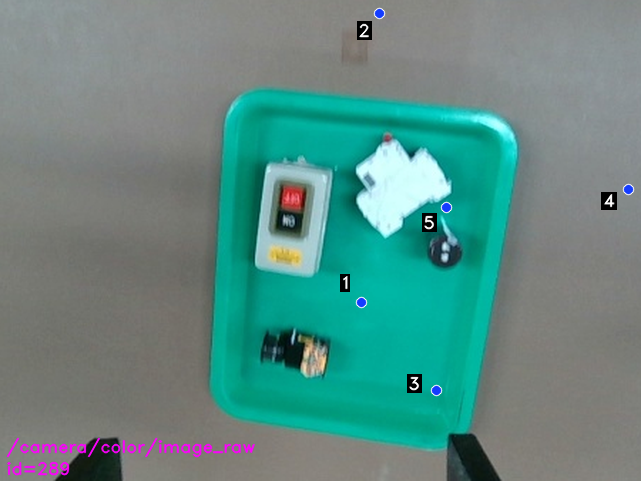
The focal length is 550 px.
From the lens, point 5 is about five hundred seventeen millimetres away.
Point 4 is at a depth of four hundred ninety-four millimetres.
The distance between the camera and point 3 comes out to five hundred sixty-one millimetres.
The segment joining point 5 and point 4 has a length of one hundred sixty-two millimetres.
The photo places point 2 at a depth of four hundred eighty-seven millimetres.
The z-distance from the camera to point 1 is five hundred fifty-one millimetres.
